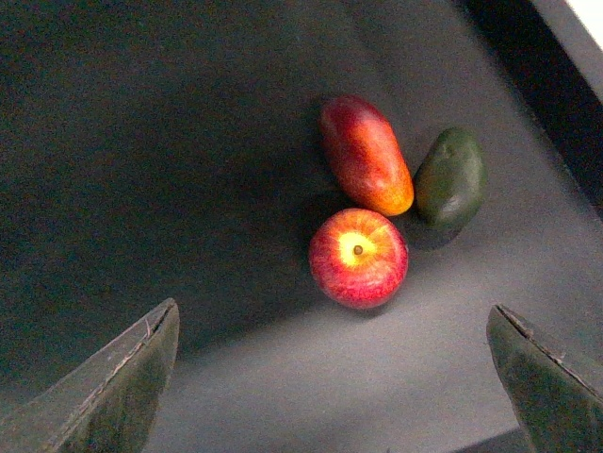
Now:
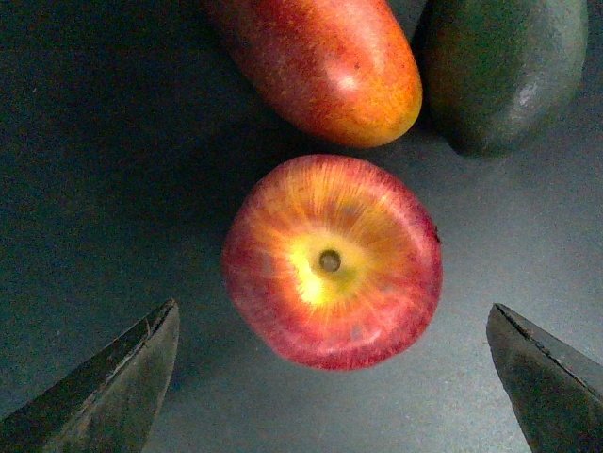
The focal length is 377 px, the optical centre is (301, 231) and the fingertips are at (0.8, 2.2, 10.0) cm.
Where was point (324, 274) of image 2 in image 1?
[355, 254]
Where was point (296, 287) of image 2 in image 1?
[341, 255]
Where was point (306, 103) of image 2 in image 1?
[360, 188]
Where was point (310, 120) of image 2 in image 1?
[360, 196]
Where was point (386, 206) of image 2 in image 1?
[385, 229]
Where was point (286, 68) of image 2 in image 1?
[354, 172]
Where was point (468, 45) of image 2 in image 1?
[433, 179]
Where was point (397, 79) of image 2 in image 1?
[400, 186]
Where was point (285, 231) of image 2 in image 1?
[342, 231]
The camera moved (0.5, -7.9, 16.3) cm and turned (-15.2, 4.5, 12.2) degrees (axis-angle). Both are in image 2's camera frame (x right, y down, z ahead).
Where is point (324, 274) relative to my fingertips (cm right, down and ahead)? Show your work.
In image 1: (355, 254)
Lens distortion: small
With the camera's turn undone = (355, 254) rotated by (15.2, -4.5, -12.2) degrees = (319, 145)
Shift in y = 145 − 274 = -129 px
Pixels from centre = 145 − 231 = -86 px
Depth = (focal length × move down − pixels from centre × move ahead) ÷ shift = (377 × (-7.9) − (-86) × 16.3) ÷ (-129) = (-2978.3 − (-1401.8)) ÷ (-129) = -1576.5 ÷ (-129) = 12.2 cm
Right of the camera = (x − centre x) × depth ÷ focal length = (324 − 301) × 12.2 ÷ 377 = 0.7 cm
Down from the camera = (y − centre y) × depth ÷ focal length = (274 − 231) × 12.2 ÷ 377 = 1.4 cm
Offset = (right, down, depth) − fingertips = (0.7, 1.4, 12.2) − (0.8, 2.2, 10.0) = (-0.1, -0.8, 2.2) cm
Would the fingertips close on that exact spot? no
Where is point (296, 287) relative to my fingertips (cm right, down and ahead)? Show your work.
In image 1: (341, 255)
Lens distortion: small
With the camera's turn undone = (341, 255) rotated by (15.2, -4.5, -12.2) degrees = (305, 149)
Shift in y = 149 − 287 = -138 px
Pixels from centre = 149 − 231 = -82 px
Depth = (focal length × move down − pixels from centre × move ahead) ÷ shift = (377 × (-7.9) − (-82) × 16.3) ÷ (-138) = (-2978.3 − (-1336.6)) ÷ (-138) = -1641.7 ÷ (-138) = 11.9 cm
Right of the camera = (x − centre x) × depth ÷ focal length = (296 − 301) × 11.9 ÷ 377 = -0.2 cm
Down from the camera = (y − centre y) × depth ÷ focal length = (287 − 231) × 11.9 ÷ 377 = 1.8 cm
Offset = (right, down, depth) − fingertips = (-0.2, 1.8, 11.9) − (0.8, 2.2, 10.0) = (-1.0, -0.4, 1.9) cm
Would the fingertips close on that exact spot? no
